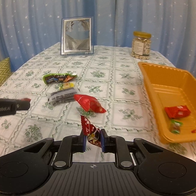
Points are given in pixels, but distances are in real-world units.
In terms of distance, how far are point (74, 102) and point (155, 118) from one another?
20.0 cm

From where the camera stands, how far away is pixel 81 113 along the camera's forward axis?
0.253m

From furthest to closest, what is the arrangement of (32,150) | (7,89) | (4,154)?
(7,89) > (4,154) > (32,150)

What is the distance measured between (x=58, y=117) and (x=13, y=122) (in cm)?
13.1

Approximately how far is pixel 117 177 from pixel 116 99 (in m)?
0.250

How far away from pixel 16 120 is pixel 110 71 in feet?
1.127

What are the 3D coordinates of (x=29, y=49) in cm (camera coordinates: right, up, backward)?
(-61.2, 45.1, -82.2)

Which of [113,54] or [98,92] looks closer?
[98,92]

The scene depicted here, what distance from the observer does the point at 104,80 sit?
36.2 centimetres

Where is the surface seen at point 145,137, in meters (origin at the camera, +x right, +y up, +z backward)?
(0.096, -0.076, -0.201)

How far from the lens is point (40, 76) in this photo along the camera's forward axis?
40.0 cm

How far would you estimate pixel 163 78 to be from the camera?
1.082 ft

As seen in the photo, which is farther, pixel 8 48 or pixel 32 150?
pixel 8 48

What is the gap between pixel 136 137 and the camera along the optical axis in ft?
0.664

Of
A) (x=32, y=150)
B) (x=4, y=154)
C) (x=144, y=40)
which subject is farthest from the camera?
(x=144, y=40)

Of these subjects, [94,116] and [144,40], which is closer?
[94,116]

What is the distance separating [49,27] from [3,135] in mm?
847

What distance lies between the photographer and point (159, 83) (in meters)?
0.339

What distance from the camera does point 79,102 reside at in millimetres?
230

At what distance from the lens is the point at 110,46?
0.743 meters

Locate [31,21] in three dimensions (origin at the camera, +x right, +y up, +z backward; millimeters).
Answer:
(-542, 654, -662)

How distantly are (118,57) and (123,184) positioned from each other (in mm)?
541

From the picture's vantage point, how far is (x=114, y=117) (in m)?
0.244
